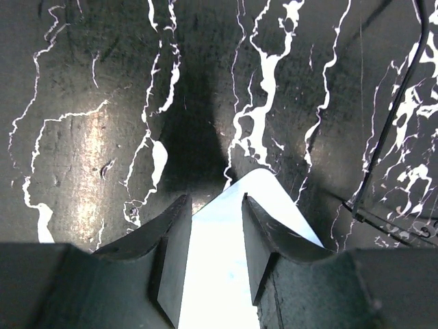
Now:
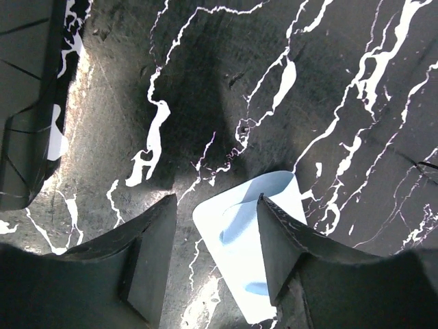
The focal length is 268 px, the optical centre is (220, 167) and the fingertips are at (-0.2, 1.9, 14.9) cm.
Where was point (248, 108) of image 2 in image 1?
[129, 191]
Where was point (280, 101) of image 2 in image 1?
[160, 177]
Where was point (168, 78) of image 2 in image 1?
[40, 184]
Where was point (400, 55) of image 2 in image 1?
[277, 106]
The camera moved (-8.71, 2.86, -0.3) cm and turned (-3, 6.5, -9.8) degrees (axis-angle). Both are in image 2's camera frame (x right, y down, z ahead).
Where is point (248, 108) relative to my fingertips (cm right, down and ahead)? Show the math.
Match in image 1: (129, 191)
Lens distortion: small
Without the rotation = (129, 191) rotated by (3, -6.5, 9.8) degrees = (92, 159)
Shift in x = 92 - 248 = -156 px
Pixels from centre = 92 - 220 = -128 px
Depth = (focal length * move right - pixels from centre * move ahead) / shift = (268 * (-8.71) - (-128) * (-0.3)) / (-156) = (-2334.28 - 38.4) / (-156) = -2372.68 / (-156) = 15.2 cm
Right of the camera = (x - centre x) * depth / focal length = (248 - 220) * 15.2 / 268 = 1.6 cm
Down from the camera = (y - centre y) * depth / focal length = (108 - 167) * 15.2 / 268 = -3.3 cm
From the fingertips = (right, down, depth) - fingertips = (1.6, -3.3, 15.2) - (-0.2, 1.9, 14.9) = (1.8, -5.2, 0.3) cm
Is that point where the fingertips would close? no
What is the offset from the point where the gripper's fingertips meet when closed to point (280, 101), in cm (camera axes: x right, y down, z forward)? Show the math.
Match in image 1: (160, 177)
Lens distortion: small
Without the rotation = (160, 177) rotated by (3, -6.5, 9.8) degrees = (128, 150)
Shift in x = 128 - 280 = -152 px
Pixels from centre = 128 - 220 = -92 px
Depth = (focal length * move right - pixels from centre * move ahead) / shift = (268 * (-8.71) - (-92) * (-0.3)) / (-152) = (-2334.28 - 27.6) / (-152) = -2361.88 / (-152) = 15.5 cm
Right of the camera = (x - centre x) * depth / focal length = (280 - 220) * 15.5 / 268 = 3.5 cm
Down from the camera = (y - centre y) * depth / focal length = (101 - 167) * 15.5 / 268 = -3.8 cm
From the fingertips = (right, down, depth) - fingertips = (3.5, -3.8, 15.5) - (-0.2, 1.9, 14.9) = (3.7, -5.7, 0.6) cm
Is that point where the fingertips would close? no
